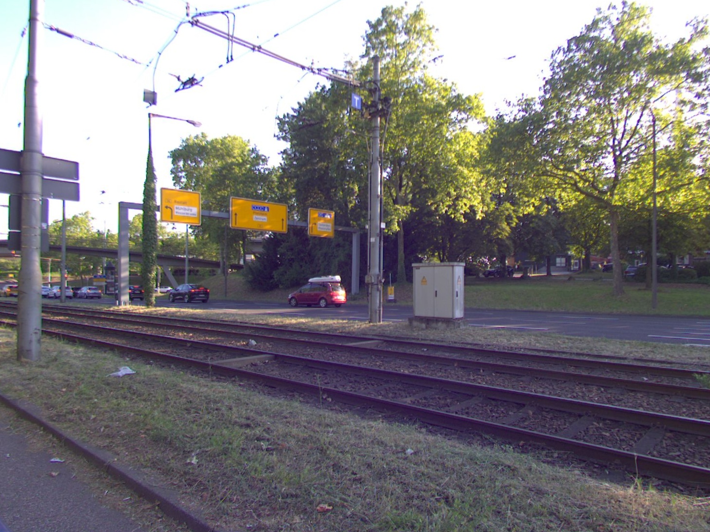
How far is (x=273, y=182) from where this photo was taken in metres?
55.0

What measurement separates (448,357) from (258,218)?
82.9 feet

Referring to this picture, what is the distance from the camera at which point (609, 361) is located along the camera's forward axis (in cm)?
895

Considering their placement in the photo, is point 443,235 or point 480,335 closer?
point 480,335

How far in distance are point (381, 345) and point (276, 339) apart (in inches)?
106

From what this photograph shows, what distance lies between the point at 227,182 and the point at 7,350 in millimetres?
47166

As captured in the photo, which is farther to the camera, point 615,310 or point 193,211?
point 193,211

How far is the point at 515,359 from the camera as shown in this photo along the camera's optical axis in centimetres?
954

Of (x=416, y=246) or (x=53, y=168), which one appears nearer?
(x=53, y=168)

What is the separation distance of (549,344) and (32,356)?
32.3ft

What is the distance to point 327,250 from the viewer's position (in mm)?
46796

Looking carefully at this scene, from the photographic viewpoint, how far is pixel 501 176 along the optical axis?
29.8m

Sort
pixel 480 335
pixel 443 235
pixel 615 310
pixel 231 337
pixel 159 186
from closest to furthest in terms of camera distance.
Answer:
pixel 480 335 < pixel 231 337 < pixel 615 310 < pixel 159 186 < pixel 443 235

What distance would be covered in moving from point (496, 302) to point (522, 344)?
71.7 feet

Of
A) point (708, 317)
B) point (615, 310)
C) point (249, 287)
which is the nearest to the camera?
point (708, 317)

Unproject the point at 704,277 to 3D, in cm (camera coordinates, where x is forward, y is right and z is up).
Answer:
(4171, 3054, -96)

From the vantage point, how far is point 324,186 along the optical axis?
45686 mm

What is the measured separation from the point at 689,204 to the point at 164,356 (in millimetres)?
31179

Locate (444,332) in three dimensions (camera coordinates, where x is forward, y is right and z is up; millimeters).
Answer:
(12451, 2320, -1668)

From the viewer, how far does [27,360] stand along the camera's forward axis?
8241mm

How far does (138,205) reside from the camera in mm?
28139

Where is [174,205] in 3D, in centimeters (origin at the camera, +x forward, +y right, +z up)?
(2939, -1079, 351)

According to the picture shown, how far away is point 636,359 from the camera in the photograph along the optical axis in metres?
8.82
